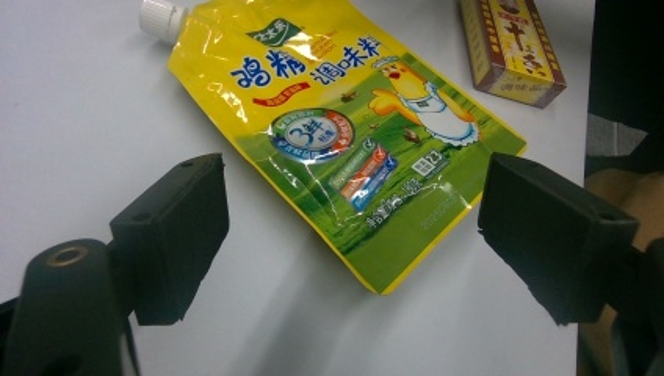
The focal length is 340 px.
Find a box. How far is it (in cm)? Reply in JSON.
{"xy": [517, 74], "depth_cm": 23.4}
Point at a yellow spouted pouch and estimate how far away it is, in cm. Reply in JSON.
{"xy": [370, 141], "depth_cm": 16.7}
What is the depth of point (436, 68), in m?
0.252
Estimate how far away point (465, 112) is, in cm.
20.2
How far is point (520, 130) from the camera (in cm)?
23.8
